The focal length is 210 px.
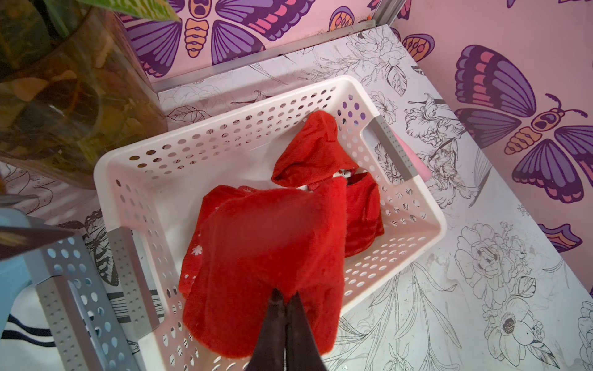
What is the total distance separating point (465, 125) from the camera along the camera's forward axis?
42.9cm

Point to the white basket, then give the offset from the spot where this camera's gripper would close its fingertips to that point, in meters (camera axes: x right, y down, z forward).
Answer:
(225,128), offset (-0.067, -0.105, 0.133)

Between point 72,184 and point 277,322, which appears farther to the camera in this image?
point 72,184

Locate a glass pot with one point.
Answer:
(80, 96)

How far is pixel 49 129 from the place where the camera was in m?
0.15

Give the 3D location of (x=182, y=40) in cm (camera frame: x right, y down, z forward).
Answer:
(-14.8, -18.9, 29.7)

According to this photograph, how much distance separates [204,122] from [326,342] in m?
0.19

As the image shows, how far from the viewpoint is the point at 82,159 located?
196mm

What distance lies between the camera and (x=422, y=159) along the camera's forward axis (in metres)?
0.35

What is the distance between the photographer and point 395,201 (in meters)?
0.27

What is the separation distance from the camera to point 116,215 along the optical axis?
17.0cm

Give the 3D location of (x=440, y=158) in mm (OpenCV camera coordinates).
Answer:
(269, -38, 361)

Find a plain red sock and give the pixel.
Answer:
(272, 240)

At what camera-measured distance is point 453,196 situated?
0.34m

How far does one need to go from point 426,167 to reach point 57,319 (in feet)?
1.40

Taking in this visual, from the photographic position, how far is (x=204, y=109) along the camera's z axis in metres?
0.30

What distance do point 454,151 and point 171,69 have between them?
19.48 inches

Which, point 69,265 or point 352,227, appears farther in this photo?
point 352,227

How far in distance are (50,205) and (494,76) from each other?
0.67 metres

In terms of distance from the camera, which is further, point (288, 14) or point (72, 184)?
point (288, 14)
